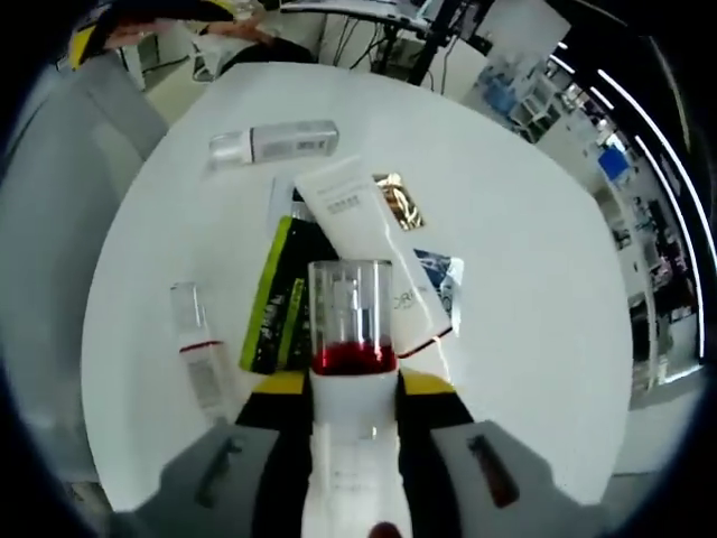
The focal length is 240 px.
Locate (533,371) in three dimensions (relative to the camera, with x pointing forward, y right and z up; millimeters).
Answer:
(181, 191, -113)

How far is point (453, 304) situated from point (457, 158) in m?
0.20

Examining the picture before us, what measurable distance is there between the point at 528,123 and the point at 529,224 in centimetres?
323.6

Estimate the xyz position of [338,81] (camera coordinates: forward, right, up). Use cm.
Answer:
(29.0, -2.9, 30.0)

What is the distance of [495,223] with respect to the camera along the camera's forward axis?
9.40 inches

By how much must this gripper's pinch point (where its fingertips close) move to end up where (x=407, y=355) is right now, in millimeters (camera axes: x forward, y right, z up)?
(9, 20, 0)

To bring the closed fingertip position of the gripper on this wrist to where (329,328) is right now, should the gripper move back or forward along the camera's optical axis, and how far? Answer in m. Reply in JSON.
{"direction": "back", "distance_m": 0.033}

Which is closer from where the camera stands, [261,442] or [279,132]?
[261,442]

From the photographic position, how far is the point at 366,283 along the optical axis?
0.10 m

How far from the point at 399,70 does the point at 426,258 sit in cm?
215.7

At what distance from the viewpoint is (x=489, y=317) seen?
190 millimetres

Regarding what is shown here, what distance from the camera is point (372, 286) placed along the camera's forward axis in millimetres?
96

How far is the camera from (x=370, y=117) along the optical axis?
0.26m

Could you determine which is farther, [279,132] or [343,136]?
[343,136]

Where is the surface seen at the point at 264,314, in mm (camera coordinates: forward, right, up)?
(149, -62, -32)

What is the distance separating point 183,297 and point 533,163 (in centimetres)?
59.6

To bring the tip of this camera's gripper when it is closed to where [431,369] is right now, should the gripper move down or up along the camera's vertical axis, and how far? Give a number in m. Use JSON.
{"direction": "down", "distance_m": 0.023}

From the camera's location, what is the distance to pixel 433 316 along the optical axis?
141 mm

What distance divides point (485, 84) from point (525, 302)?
12.145ft

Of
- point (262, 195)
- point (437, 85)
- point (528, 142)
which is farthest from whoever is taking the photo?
point (437, 85)

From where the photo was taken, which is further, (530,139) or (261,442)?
(530,139)

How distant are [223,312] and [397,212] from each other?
16.5cm

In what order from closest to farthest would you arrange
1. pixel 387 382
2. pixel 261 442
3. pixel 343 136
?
pixel 261 442, pixel 387 382, pixel 343 136

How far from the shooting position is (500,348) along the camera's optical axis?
182 mm

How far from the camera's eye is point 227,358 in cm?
13.3

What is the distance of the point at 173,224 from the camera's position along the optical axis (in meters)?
0.15

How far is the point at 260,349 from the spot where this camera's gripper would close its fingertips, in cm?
7.6
